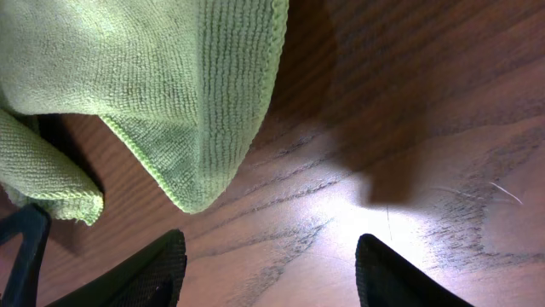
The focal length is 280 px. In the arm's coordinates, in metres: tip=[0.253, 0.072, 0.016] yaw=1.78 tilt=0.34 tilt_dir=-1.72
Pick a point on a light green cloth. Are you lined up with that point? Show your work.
Light green cloth: at (162, 65)
Going straight down, the gripper lands at: (291, 212)
Offset right in the picture: about -0.054 m
Offset up in the picture: about 0.062 m
Picture right, in the arm's axes = (cos(yaw), sin(yaw)) = (cos(1.78), sin(1.78)) = (-0.208, 0.978)
Picture up, in the arm's axes = (-sin(yaw), cos(yaw)) = (-0.978, -0.208)
Move = offset right * picture right + offset up * picture up = -0.054 * (-0.208, 0.978) + 0.062 * (-0.978, -0.208) = (-0.049, -0.066) m
Target = tip + move = (0.253, 0.072) + (-0.049, -0.066) = (0.204, 0.006) m
Distance to move = sqrt((-0.049)^2 + (-0.066)^2) = 0.082 m
Lined up (within 0.02 m)? 0.082 >= 0.02, so no
